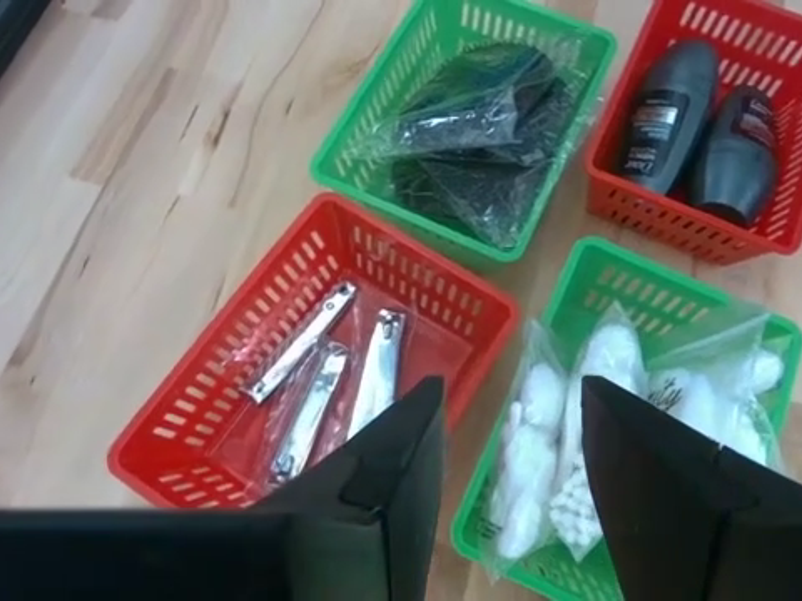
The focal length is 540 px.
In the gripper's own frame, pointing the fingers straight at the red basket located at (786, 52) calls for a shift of 7.0 inches to the right and 3.5 inches up.
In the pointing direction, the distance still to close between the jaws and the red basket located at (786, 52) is 10.2 inches.
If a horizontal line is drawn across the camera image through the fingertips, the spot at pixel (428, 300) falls above it.
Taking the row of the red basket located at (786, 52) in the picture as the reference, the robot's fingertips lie below it.
